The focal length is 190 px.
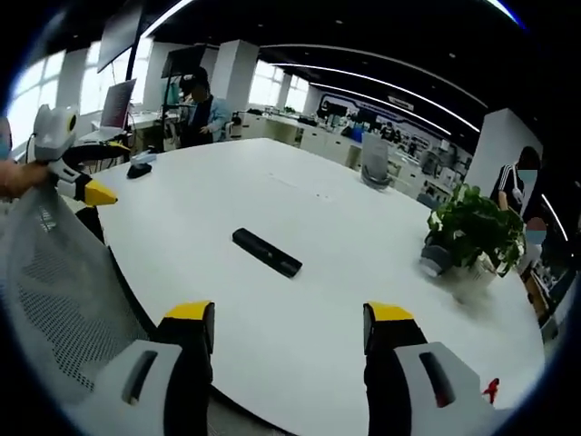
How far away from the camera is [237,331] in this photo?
226 millimetres

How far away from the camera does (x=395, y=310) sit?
8.8 centimetres

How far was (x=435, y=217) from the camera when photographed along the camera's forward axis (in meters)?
0.52

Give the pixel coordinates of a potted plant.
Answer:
[476,238]

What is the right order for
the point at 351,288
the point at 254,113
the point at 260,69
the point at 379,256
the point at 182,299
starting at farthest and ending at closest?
the point at 260,69, the point at 254,113, the point at 379,256, the point at 351,288, the point at 182,299

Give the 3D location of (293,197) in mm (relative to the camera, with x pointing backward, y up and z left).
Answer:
(-599, 63, -14)

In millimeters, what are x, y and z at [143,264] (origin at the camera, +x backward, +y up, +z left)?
(-263, -85, 260)

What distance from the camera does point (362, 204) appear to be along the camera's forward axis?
68.2 centimetres

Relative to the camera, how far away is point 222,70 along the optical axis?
3.22 metres

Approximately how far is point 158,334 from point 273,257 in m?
0.29

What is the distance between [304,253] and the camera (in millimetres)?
394

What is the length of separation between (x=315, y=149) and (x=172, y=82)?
7.206ft

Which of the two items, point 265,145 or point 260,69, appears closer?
point 265,145

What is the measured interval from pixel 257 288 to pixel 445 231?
1.800 ft

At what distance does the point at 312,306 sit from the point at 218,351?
166mm

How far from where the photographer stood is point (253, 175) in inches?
26.70

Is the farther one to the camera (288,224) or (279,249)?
(288,224)

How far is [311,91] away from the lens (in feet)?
17.08
